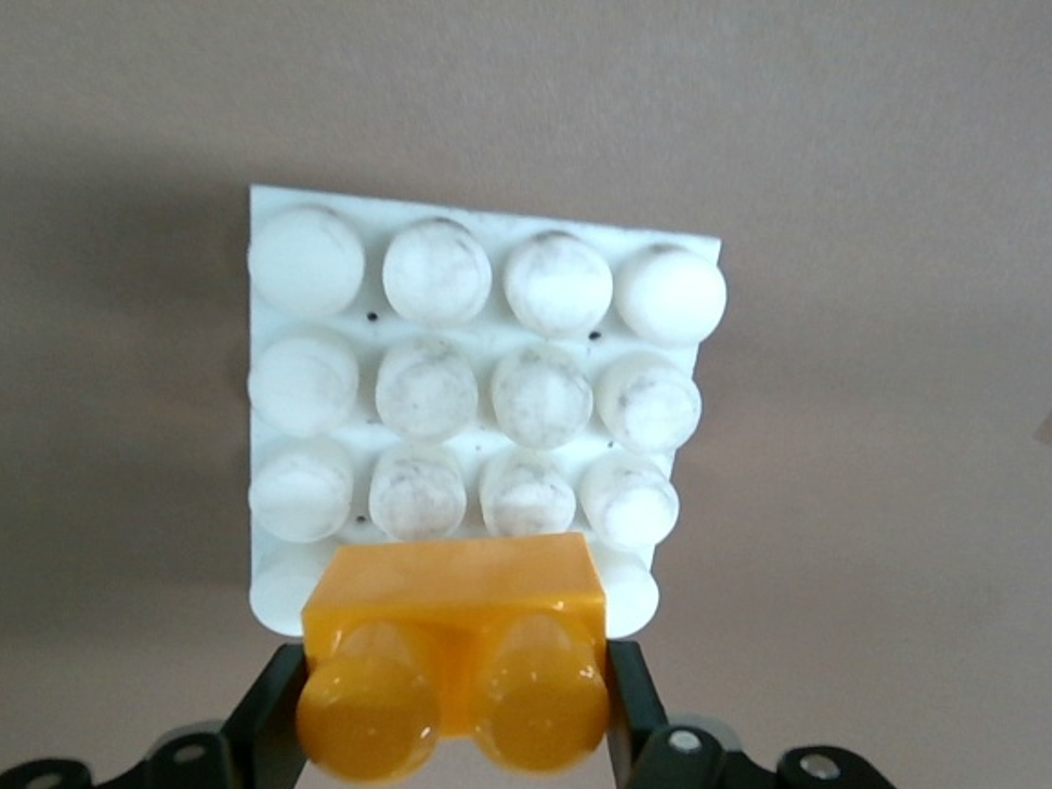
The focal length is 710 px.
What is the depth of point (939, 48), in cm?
19.2
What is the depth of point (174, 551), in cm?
21.5
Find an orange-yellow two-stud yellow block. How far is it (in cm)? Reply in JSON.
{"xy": [445, 638], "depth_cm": 14.2}
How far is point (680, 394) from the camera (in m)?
0.187
